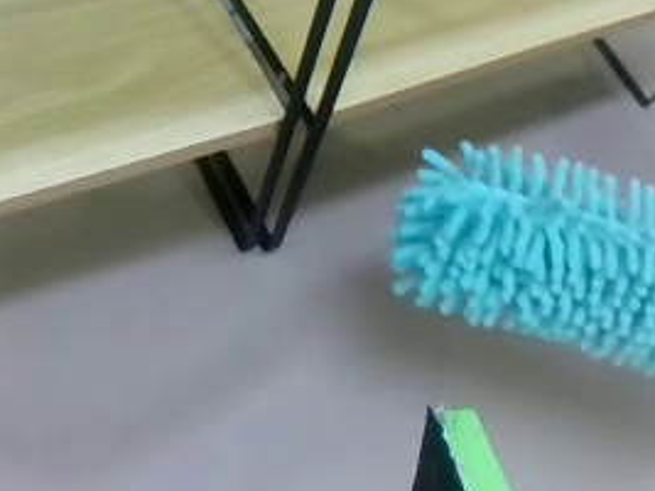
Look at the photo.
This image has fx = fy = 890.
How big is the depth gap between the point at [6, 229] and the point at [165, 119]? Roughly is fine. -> 0.11 meters
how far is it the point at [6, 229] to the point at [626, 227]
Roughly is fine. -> 0.41 meters
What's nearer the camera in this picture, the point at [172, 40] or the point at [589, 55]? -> the point at [172, 40]
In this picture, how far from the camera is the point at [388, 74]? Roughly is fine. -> 0.53 meters
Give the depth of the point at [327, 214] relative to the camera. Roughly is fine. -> 0.66 meters
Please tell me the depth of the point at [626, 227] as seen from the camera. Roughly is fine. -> 0.50 meters
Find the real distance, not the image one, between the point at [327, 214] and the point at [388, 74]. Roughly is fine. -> 0.16 meters
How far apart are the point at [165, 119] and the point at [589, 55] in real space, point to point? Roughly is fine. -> 0.48 meters
